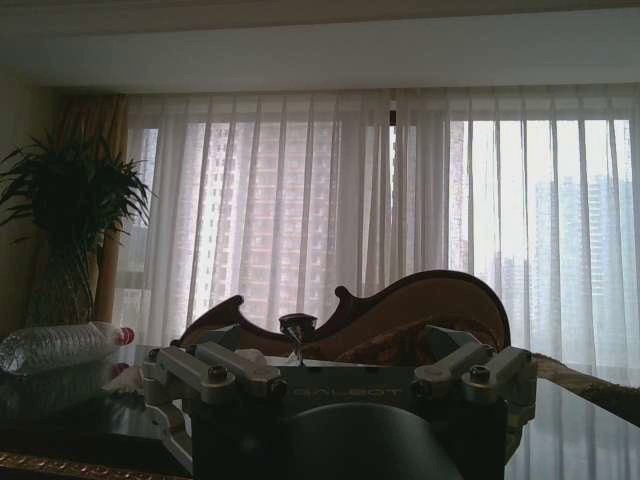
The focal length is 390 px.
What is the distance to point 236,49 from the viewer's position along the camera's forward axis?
7.076 ft

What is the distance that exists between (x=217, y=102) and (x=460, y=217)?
1896 mm

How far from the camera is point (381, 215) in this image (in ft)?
8.47

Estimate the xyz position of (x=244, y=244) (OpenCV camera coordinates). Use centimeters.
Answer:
(-48.9, 1.2, 268.0)

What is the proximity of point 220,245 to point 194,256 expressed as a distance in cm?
19.9

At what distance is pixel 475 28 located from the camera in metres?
1.86

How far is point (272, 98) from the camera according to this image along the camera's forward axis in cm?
280.0

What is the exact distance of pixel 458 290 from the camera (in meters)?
1.85

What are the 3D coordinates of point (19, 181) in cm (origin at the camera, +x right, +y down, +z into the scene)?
(-153.6, -31.8, 200.7)

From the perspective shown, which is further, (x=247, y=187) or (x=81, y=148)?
(x=247, y=187)

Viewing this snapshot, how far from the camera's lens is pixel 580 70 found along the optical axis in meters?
2.19

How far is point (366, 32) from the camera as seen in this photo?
194.6 cm

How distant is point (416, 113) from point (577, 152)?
1038 mm

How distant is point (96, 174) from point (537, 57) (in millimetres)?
2412

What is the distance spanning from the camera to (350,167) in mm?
2652

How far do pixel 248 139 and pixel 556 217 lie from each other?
6.853 feet

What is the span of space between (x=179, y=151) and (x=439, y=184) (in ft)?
6.08

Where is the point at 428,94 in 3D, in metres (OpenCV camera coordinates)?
(0.766, -1.014, 2.665)

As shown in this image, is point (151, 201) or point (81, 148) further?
point (151, 201)

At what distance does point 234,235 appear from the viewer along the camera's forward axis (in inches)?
106.23

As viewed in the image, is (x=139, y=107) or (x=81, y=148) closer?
(x=81, y=148)
